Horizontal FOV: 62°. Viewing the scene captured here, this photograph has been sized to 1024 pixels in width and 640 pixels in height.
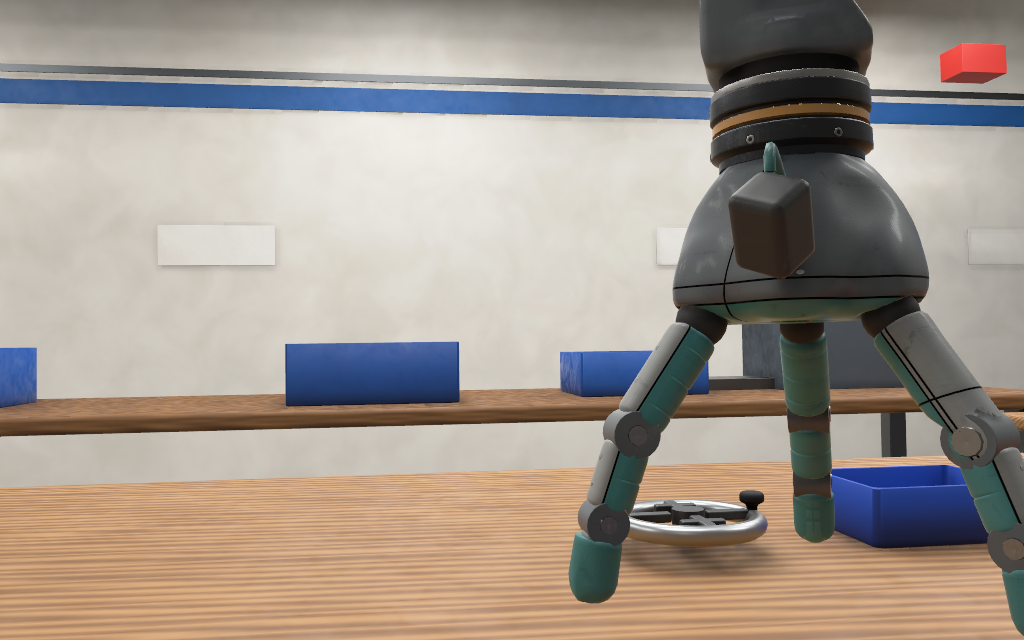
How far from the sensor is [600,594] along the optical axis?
30.4 cm

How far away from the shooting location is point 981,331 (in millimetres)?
5260

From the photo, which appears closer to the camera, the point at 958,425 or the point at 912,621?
the point at 958,425

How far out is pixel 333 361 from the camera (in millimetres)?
2444

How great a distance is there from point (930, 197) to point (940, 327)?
0.805 metres

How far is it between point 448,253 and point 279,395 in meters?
1.999

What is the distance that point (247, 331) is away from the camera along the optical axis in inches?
183.42

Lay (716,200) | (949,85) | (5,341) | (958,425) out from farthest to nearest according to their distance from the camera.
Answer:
(949,85), (5,341), (716,200), (958,425)

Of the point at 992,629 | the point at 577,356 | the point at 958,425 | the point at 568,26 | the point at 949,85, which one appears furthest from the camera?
the point at 949,85

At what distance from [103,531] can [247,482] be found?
0.282m

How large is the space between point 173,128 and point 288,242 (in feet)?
2.860

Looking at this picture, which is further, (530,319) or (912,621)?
(530,319)

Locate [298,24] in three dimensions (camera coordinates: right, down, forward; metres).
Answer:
(-1.195, -1.654, 4.745)

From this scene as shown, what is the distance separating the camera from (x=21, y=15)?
14.917 feet

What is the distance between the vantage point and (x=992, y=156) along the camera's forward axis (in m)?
5.305

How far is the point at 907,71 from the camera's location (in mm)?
5243

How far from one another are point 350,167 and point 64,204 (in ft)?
5.012

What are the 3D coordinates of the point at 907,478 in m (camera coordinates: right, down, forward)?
(0.378, 0.152, 0.810)

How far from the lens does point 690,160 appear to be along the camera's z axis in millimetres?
5035

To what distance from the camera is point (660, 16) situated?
5.035 metres

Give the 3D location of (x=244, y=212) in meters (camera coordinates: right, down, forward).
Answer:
(-1.475, -0.593, 4.675)

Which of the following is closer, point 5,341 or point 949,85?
point 5,341

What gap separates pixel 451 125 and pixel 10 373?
9.358 ft
